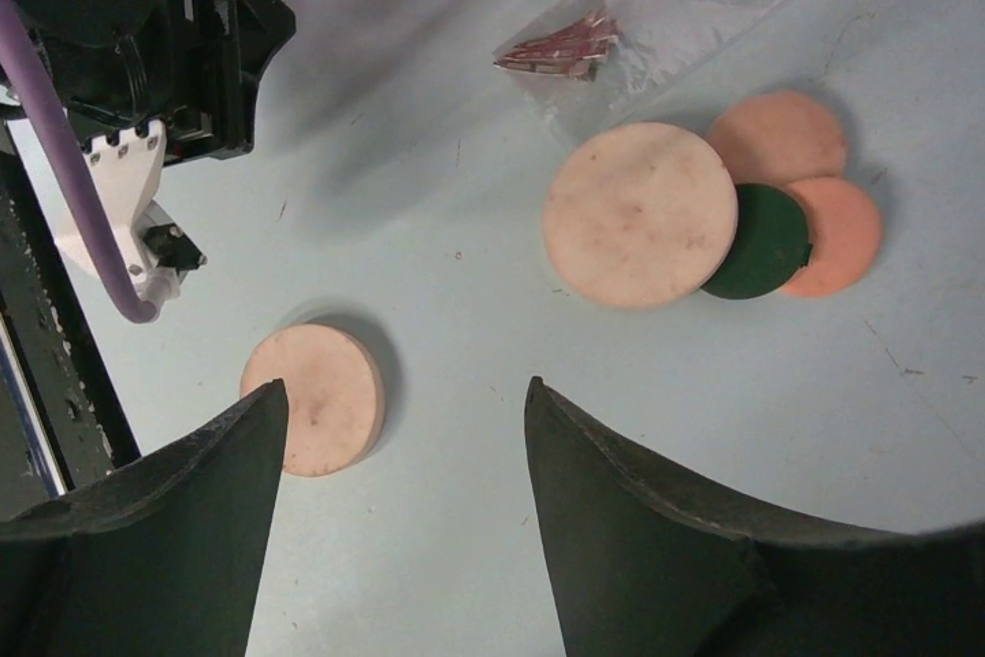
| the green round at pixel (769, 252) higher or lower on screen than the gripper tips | higher |
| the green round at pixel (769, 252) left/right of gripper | right |
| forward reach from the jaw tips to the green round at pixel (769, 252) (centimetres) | 10.7 |
